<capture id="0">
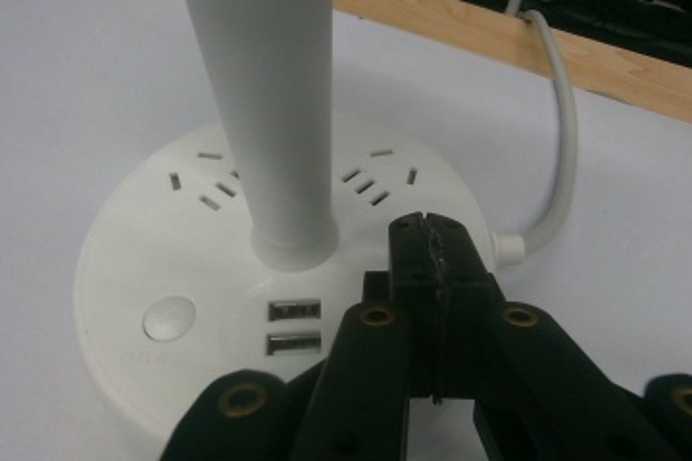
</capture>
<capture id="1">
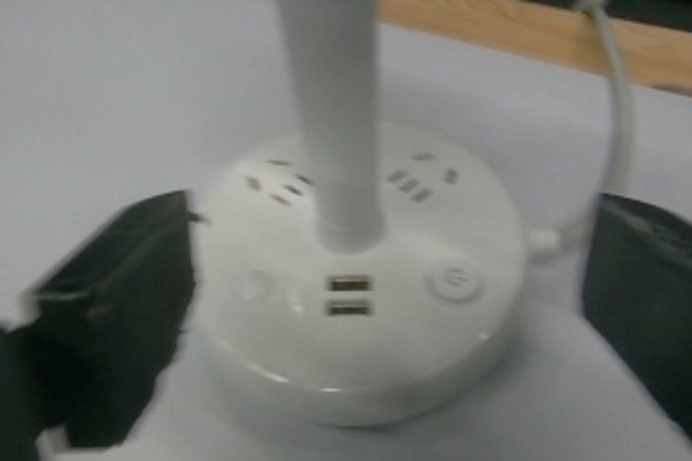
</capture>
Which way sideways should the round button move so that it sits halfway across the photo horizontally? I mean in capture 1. Left
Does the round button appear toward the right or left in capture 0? Left
